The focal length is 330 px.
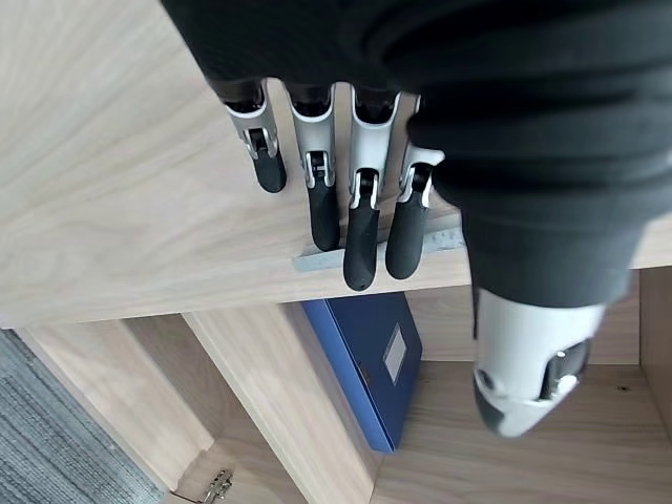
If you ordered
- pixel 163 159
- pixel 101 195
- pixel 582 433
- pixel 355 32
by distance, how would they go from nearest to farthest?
pixel 355 32 < pixel 163 159 < pixel 101 195 < pixel 582 433

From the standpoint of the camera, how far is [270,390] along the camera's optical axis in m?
0.369

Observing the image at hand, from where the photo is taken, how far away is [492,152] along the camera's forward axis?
0.207 ft

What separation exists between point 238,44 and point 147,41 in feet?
0.456

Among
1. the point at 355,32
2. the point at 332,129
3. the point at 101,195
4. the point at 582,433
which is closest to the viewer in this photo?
the point at 355,32

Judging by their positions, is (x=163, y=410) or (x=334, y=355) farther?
(x=163, y=410)

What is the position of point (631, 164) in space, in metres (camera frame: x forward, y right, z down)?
(0.055, 0.048, -0.018)

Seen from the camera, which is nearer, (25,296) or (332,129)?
(332,129)

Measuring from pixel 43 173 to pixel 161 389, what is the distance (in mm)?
495

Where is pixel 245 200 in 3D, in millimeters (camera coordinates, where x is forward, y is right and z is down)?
(199, -59, -42)

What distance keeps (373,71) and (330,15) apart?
1.3 cm

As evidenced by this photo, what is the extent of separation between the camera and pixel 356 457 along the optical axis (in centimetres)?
48.0

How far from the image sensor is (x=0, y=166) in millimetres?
275

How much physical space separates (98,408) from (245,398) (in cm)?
37.7

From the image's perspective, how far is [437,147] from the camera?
7.3cm

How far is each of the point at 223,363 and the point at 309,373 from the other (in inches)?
5.06

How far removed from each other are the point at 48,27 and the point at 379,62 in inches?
9.27

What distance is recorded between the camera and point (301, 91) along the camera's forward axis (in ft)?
0.352

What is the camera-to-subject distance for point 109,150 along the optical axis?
220mm

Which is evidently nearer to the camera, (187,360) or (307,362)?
(307,362)

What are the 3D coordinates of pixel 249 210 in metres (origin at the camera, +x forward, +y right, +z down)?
(0.202, -0.058, -0.036)

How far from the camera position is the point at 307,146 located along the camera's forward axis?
128mm

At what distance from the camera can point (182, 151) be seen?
0.650 ft
